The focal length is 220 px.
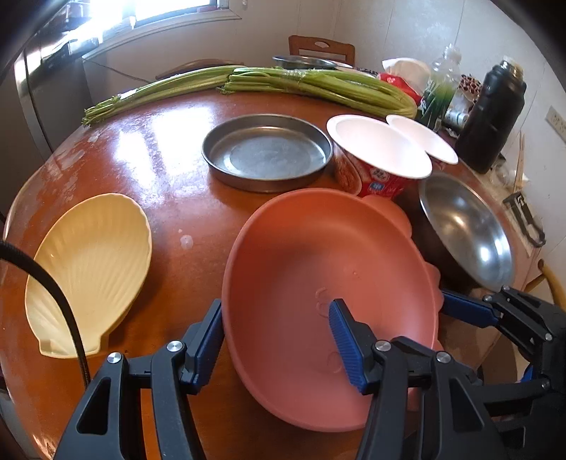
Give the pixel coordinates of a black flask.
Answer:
[492, 113]

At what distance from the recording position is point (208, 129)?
259mm

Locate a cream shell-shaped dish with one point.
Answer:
(92, 269)

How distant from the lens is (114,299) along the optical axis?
0.382ft

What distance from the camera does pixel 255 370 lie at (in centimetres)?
9.5

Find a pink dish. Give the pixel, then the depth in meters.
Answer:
(311, 265), 0.147 meters

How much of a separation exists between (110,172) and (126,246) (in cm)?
15.3

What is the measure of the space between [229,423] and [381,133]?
0.292m

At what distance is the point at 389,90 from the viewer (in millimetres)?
305

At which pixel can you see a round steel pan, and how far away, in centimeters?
(267, 152), 22.7 centimeters

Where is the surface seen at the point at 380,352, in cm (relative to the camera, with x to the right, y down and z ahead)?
(3.8, 4.1, 7.0)

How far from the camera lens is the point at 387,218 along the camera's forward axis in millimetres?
144

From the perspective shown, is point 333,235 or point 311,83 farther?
point 311,83

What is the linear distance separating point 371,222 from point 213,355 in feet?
0.438

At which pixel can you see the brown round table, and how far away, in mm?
[159,149], 231 mm

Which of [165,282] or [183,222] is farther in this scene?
[183,222]

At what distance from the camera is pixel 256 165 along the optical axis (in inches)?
8.42

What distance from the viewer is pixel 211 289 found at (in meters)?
0.141

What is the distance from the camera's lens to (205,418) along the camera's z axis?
0.094m

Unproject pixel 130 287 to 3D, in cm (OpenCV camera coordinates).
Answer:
(-10.6, 2.9, 12.5)

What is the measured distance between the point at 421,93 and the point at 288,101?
1.058ft

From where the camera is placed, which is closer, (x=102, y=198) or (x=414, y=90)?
(x=102, y=198)
